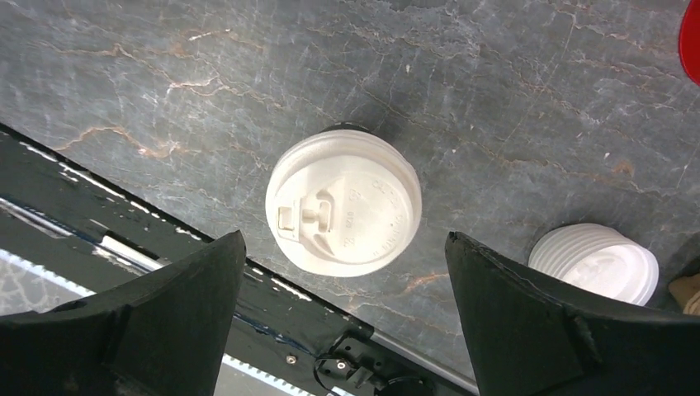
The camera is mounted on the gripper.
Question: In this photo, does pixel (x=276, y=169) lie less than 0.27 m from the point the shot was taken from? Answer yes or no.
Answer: yes

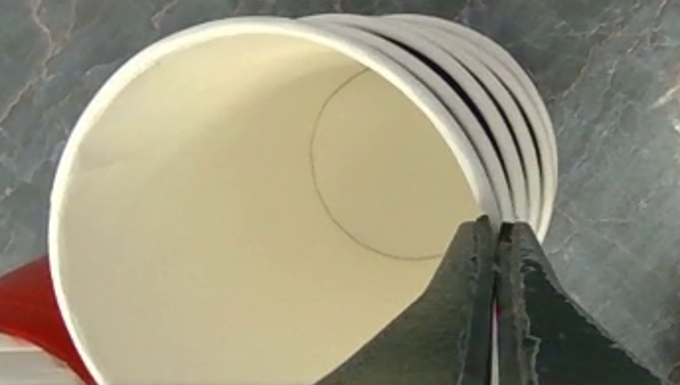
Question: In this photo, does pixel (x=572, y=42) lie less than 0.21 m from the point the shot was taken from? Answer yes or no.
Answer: no

